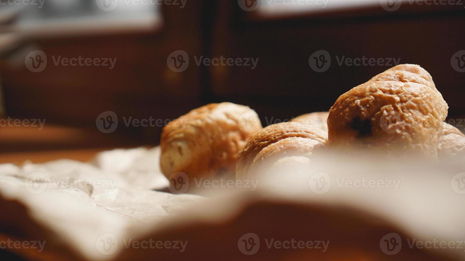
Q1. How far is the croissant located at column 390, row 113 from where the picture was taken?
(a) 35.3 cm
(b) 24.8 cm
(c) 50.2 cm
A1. a

